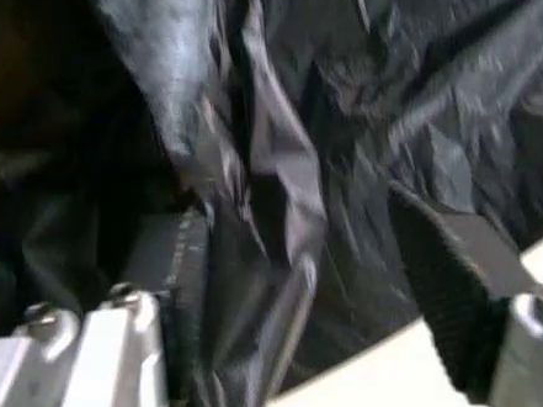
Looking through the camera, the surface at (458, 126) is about 0.349 m away.
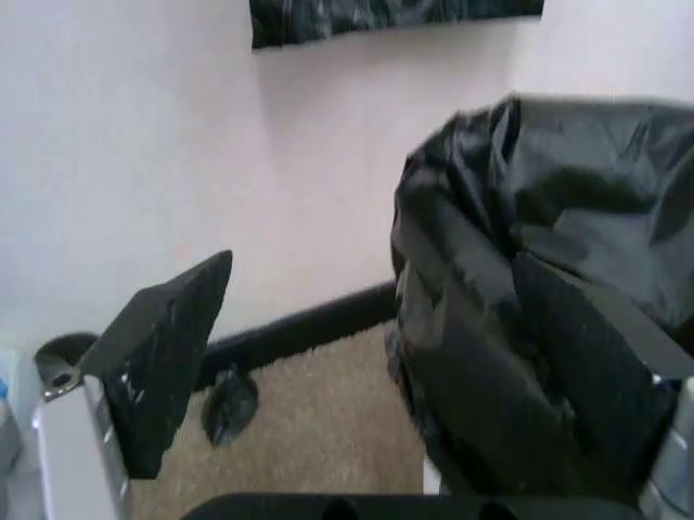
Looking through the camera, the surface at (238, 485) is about 0.379 m away.
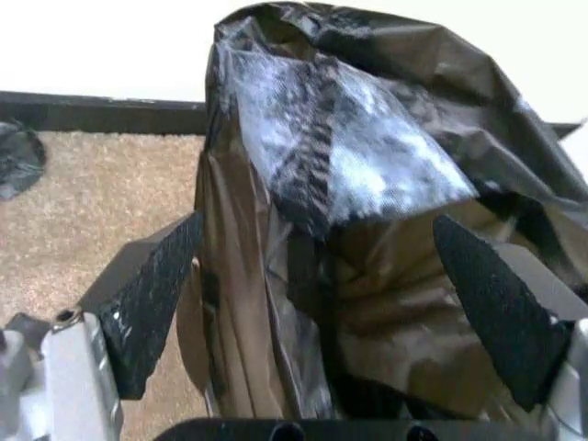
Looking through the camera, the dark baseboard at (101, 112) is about 0.391 m away.
